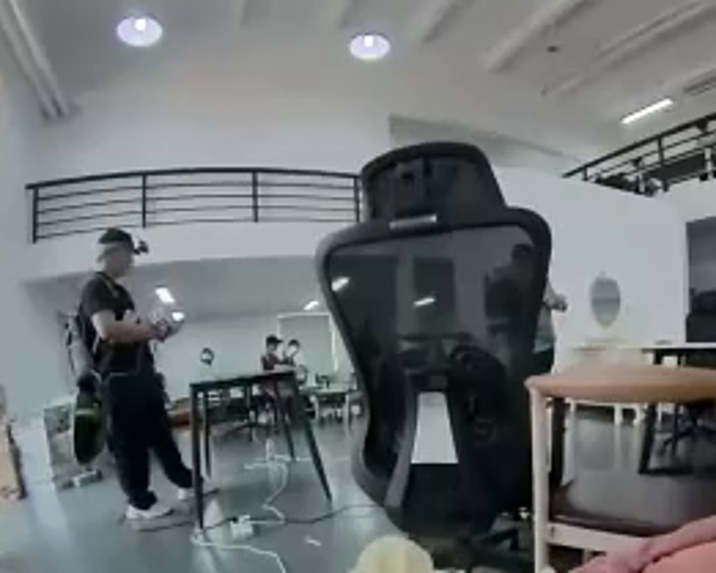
1. Would you say the standing person seen at (130, 385) is behind the black office chair seen at (440, 346), depth-wise, from the camera's view?
Yes.
2. Distance of the surface at (388, 281) from the lens? Tell me briefly.
Looks like 3.1 feet.
3. For the surface at (108, 185) and the surface at (300, 535), how much farther from the camera is the first? Tell me briefly.
About 13.8 feet further away.
